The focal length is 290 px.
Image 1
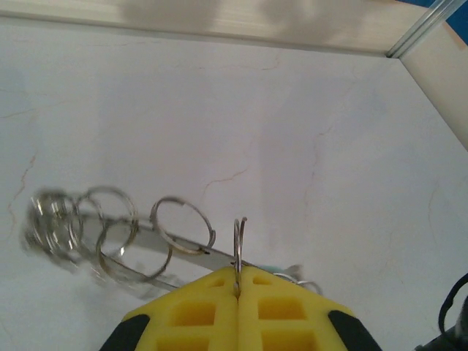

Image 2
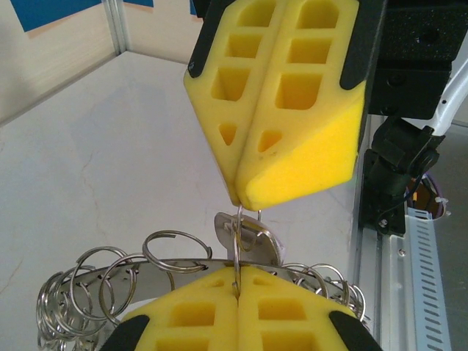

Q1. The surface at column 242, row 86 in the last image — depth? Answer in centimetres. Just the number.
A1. 8.4

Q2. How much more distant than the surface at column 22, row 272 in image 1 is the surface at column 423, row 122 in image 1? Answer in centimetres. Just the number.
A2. 42.7

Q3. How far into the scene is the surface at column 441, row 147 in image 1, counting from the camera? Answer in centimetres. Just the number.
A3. 67.7

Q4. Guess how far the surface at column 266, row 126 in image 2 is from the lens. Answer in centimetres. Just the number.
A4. 7.3

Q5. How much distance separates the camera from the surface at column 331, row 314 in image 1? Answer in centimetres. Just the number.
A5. 6.3

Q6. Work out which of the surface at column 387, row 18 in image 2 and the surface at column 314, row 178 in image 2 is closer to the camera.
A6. surface at column 314, row 178 in image 2

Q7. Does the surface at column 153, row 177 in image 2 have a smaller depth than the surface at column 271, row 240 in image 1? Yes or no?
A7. No

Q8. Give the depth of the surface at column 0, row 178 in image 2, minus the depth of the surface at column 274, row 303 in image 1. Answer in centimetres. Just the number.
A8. 42.2

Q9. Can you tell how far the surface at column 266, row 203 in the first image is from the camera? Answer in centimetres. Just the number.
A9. 42.0

